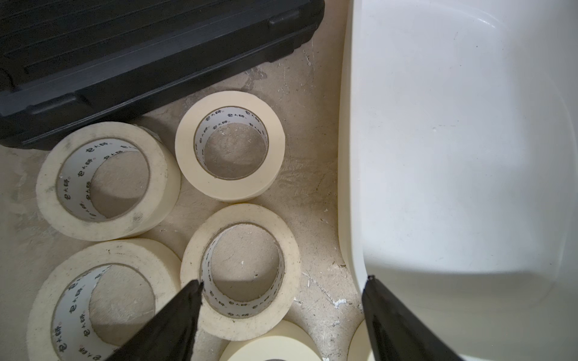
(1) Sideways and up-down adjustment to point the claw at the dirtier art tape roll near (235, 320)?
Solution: 2 in to the left, 4 in down
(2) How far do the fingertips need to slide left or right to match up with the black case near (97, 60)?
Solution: 7 in to the left
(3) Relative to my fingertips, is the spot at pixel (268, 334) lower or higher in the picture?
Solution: lower
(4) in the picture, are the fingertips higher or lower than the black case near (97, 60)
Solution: lower
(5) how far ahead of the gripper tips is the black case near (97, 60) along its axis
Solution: around 5 in
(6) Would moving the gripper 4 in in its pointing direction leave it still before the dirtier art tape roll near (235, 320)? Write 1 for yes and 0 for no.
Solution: 0
